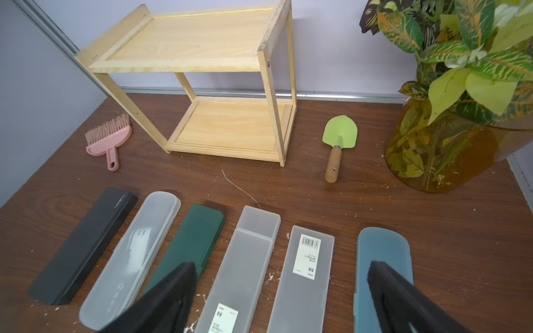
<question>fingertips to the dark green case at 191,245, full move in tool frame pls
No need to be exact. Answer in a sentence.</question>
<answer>Shift 15 centimetres to the left, 18 centimetres down and 18 centimetres forward.</answer>
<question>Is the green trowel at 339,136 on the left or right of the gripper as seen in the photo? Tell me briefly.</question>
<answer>Looks like right.</answer>
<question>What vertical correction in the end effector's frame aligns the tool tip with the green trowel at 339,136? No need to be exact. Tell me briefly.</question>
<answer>Go 5 centimetres down.</answer>
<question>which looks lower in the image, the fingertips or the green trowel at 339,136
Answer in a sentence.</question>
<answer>The fingertips are lower in the image.</answer>
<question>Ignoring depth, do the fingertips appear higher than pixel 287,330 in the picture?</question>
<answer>Yes.</answer>
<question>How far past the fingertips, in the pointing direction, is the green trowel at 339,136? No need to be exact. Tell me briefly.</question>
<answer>Looks like 35 centimetres.</answer>
